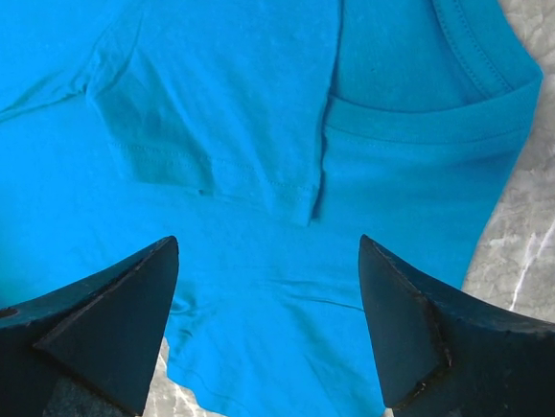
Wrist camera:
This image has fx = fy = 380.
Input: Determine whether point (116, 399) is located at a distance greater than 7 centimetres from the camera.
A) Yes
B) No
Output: A
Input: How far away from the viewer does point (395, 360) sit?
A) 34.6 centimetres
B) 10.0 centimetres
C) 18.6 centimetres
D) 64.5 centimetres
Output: B
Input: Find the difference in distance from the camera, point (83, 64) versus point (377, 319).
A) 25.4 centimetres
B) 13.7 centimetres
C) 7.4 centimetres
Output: B
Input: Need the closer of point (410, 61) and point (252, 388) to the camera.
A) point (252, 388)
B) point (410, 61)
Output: B
